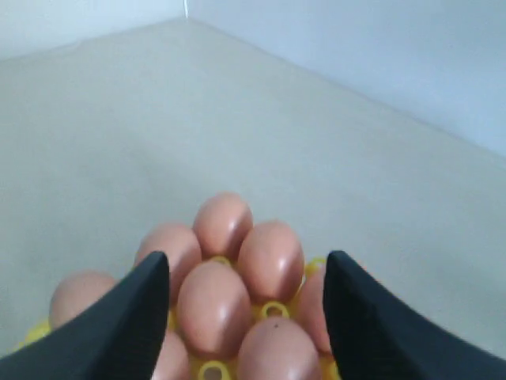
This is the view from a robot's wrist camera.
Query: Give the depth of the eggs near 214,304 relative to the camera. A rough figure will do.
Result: 21 centimetres.
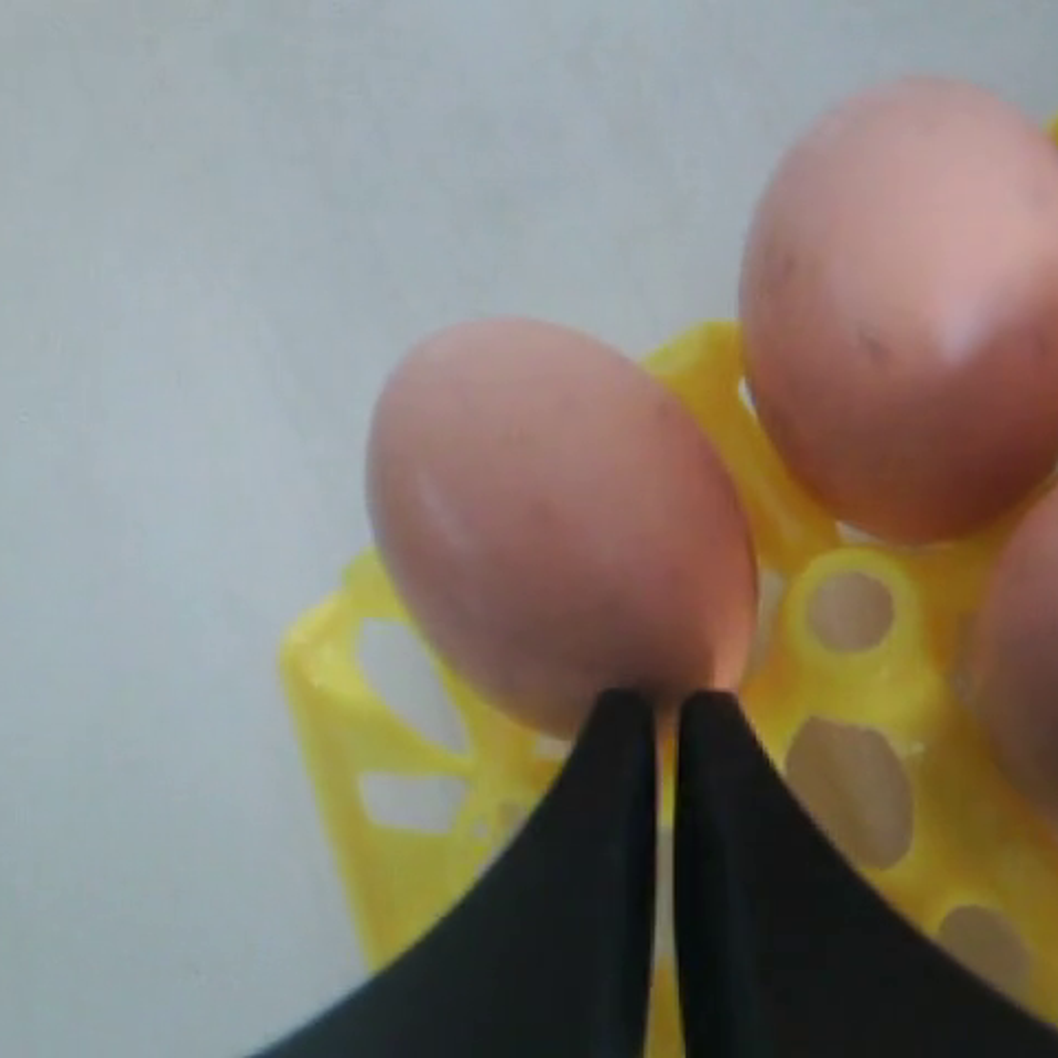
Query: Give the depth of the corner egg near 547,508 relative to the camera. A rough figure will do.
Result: 11 centimetres.
